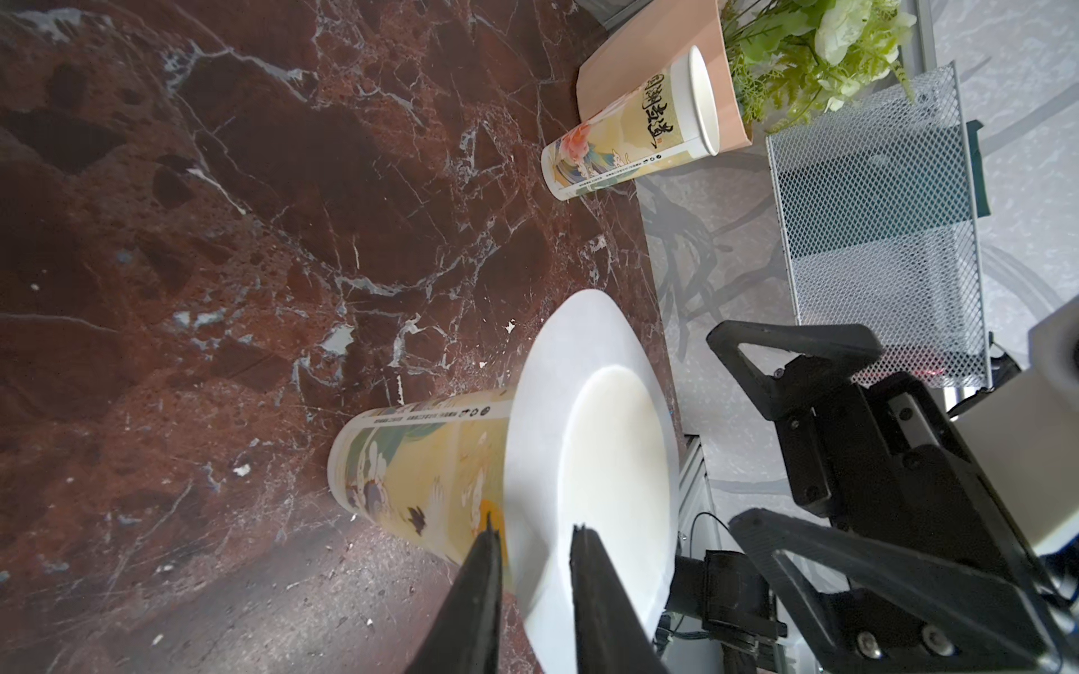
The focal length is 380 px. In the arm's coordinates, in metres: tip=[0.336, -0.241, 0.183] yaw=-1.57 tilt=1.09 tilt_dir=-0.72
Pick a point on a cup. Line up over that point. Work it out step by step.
Cup: pixel (421, 468)
Where the gripper would land: (537, 549)
Gap right in the image ≈ 0.014 m, after correcting for the viewing angle (in raw pixels, the point is left of the landing spot)
Gap up in the image ≈ 0.016 m
Image right, in the arm's axes = (cos(yaw), sin(yaw)) = (cos(-1.57), sin(-1.57)) = (0.001, -1.000)
Image up, in the arm's axes = (-sin(yaw), cos(yaw)) = (1.000, 0.001)
Move = gap right * image right + gap up * image up = 0.014 * (0.001, -1.000) + 0.016 * (1.000, 0.001) = (0.016, -0.014) m
New position = tip + move = (0.336, -0.241) + (0.016, -0.014) = (0.352, -0.255) m
Length of the move = sqrt(0.016^2 + (-0.014)^2) = 0.021 m
Lined up already (within 0.02 m)? 0.021 >= 0.02, so no
